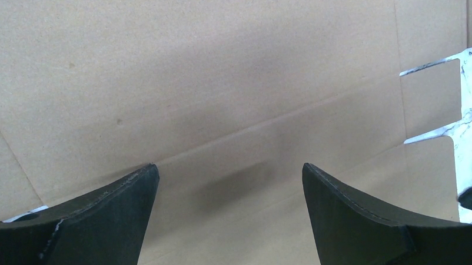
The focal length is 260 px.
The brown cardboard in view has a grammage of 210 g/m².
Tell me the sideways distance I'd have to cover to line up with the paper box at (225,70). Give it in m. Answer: 0.002 m left
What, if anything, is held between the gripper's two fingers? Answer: Nothing
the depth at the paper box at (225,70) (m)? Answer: around 0.155 m
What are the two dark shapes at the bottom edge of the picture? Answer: Gripper fingers
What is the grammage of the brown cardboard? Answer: The brown cardboard has a grammage of 210 g/m².
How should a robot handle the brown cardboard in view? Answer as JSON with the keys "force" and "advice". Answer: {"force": "gentle", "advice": "Avoid pressing hard enough to dent or tear it"}
